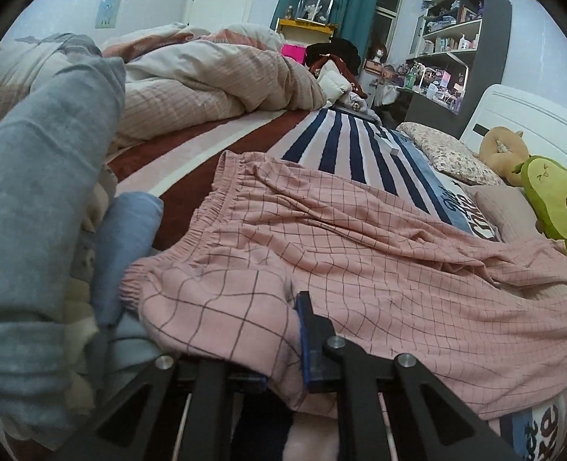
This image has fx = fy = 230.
* **line length the spot at pixel (283, 346) to the bed at (195, 160):** 35cm
* **distance between the spot at pixel (225, 241) and the rumpled duvet at (210, 82):** 49cm
* **depth separation the spot at pixel (394, 170) to the spot at pixel (368, 49):** 145cm
* **line length the spot at pixel (146, 86) to the spot at pixel (204, 73):** 17cm
